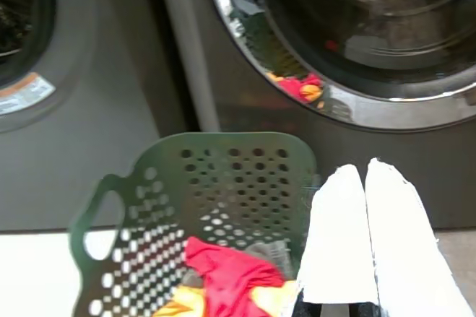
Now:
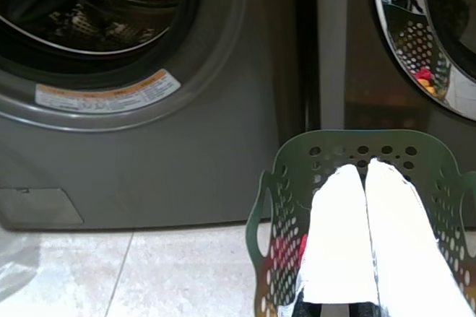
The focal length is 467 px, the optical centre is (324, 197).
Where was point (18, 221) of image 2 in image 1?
out of view
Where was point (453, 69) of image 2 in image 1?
[313, 72]
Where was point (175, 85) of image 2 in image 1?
[49, 88]
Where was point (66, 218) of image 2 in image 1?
out of view
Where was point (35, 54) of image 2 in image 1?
out of view
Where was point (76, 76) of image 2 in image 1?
out of view
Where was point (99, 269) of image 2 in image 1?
out of view
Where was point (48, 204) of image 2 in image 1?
out of view
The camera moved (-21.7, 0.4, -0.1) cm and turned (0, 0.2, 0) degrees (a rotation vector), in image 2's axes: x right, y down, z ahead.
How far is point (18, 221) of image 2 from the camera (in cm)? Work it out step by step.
In image 1: out of view, so can't triangulate
Depth by eye ≈ 97.3 cm
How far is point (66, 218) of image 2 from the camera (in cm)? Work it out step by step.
In image 1: out of view, so can't triangulate
Depth by eye ≈ 96.2 cm
